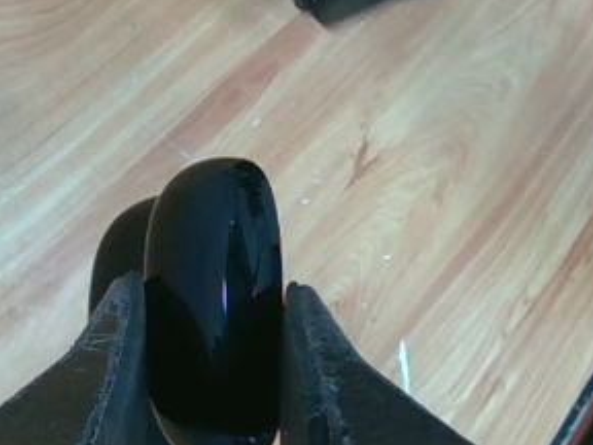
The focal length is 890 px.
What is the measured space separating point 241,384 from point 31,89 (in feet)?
0.610

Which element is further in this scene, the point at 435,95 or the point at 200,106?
the point at 435,95

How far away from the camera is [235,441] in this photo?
137mm

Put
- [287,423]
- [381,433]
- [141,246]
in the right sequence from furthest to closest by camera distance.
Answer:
1. [141,246]
2. [287,423]
3. [381,433]

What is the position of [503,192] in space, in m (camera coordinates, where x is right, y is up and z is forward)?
(0.104, 0.015, 0.460)

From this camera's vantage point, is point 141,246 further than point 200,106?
No

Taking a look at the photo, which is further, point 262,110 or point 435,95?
point 435,95

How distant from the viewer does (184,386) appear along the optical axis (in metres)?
0.134

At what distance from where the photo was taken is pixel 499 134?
1.500ft

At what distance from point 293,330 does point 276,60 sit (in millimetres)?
248

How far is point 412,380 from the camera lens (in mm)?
417

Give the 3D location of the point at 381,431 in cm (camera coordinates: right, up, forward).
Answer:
(0.8, -2.1, 9.0)

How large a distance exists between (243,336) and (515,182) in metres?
0.353

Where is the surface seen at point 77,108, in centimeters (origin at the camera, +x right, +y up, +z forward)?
(-7.6, 3.9, 30.1)

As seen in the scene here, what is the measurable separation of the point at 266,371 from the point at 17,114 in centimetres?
18.1

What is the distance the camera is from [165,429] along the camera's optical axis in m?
0.137

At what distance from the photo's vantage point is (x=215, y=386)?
13.4cm

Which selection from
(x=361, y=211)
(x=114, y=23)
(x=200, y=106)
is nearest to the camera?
(x=114, y=23)

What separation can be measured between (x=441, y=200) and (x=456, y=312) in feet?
0.178

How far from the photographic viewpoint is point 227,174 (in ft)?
0.486

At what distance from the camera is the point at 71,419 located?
8.9cm

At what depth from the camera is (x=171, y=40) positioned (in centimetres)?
32.6

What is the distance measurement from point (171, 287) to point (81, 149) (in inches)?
6.95
